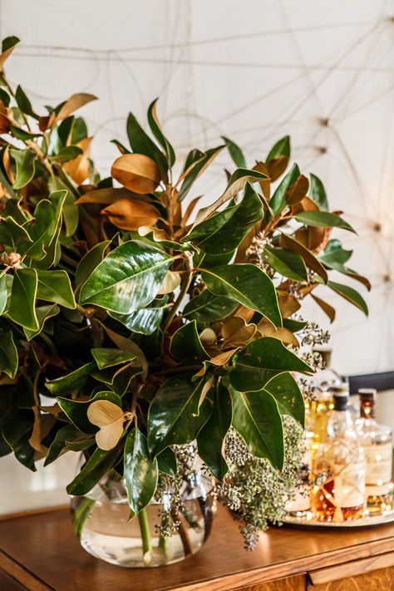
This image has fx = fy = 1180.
Operator: How wide does the bronze magnolia leaf at pixel (x=130, y=214) measure?
Robot: 0.05 m
Operator: Find the true width of the eucalyptus seed cluster at pixel (x=263, y=486).
Robot: 0.14 m
Operator: How long is the liquor bottle at pixel (x=338, y=469) in actual size?
Robot: 0.26 m
Operator: What depth would a depth sensor at the camera report for the bronze magnolia leaf at pixel (x=130, y=214)?
Robot: 2.07 m
Operator: What is the length of the glossy green leaf at pixel (x=216, y=434) at its widest or tallest, whichever is longer?
Robot: 0.14 m
